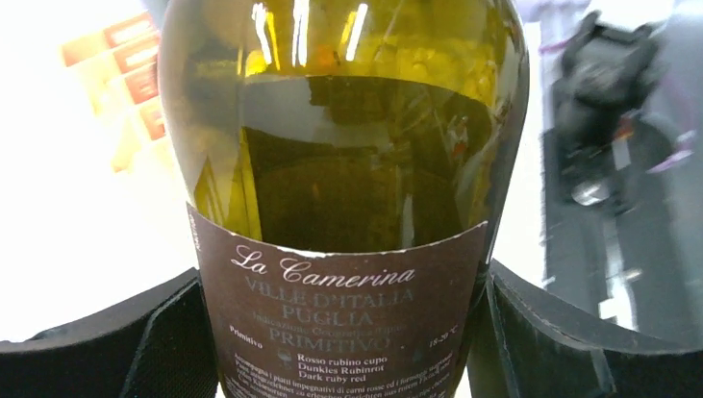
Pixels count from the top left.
Query: Does the camera see point [625, 81] from a shorter distance than point [343, 101]?
A) No B) Yes
Result: A
Query: Does the camera see point [128, 215] from a shorter distance than point [336, 167]?
A) No B) Yes
Result: A
Query: Between point [407, 303] and point [343, 101], what's the distance?
A) 3.8 cm B) 0.4 cm C) 0.8 cm D) 1.8 cm
Result: A
